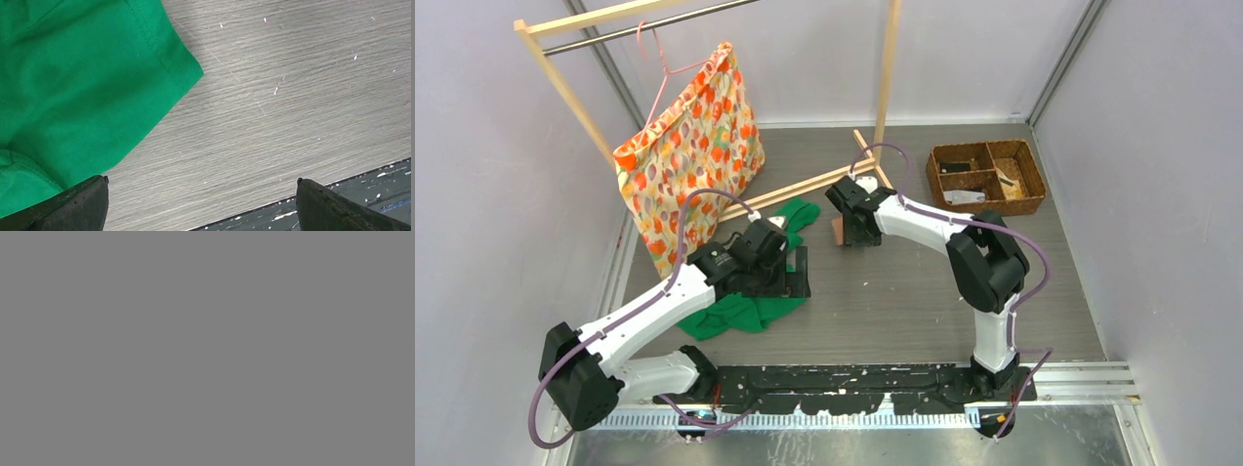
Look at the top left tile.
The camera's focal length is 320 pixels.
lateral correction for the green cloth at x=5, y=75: left
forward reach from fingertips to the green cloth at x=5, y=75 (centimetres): 6.2
